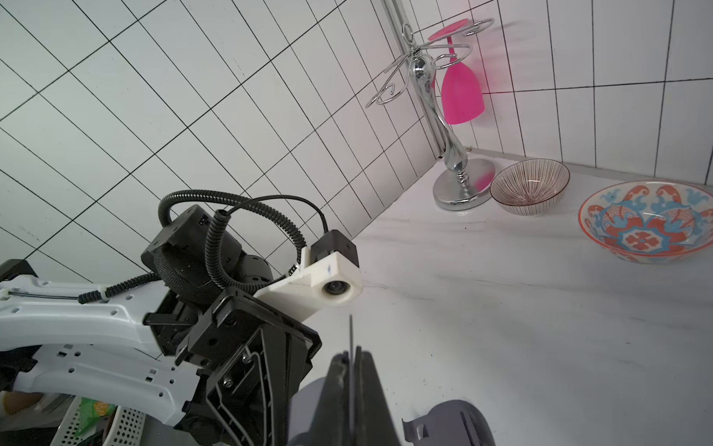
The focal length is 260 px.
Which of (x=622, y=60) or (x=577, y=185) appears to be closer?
(x=622, y=60)

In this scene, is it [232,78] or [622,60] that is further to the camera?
[232,78]

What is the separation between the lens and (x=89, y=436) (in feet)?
1.781

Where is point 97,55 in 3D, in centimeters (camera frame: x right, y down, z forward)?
(-46.6, -28.1, 45.3)

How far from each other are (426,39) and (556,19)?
0.314 metres

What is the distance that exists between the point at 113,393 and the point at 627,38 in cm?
82.3

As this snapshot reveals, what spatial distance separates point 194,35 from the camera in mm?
503

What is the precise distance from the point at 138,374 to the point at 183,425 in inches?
3.79

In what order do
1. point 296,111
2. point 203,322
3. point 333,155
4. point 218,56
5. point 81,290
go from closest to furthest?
point 203,322
point 81,290
point 218,56
point 296,111
point 333,155

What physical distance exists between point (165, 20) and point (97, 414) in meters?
0.792

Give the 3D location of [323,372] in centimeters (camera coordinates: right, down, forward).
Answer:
(-6.3, 25.8, 48.5)

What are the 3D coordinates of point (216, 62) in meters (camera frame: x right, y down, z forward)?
(-0.293, -0.312, 0.533)

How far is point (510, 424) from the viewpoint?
31.2cm

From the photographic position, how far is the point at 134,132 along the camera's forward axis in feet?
1.667

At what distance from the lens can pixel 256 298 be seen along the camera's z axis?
0.209 meters

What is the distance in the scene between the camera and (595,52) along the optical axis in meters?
0.399

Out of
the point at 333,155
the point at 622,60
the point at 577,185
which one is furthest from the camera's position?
the point at 333,155

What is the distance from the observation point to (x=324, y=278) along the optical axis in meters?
0.191

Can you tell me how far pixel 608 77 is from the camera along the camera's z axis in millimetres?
404

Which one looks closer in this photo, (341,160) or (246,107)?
(246,107)

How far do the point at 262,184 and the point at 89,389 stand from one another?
443 millimetres

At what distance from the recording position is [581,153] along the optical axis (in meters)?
0.507

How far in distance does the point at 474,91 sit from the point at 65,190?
2.790ft
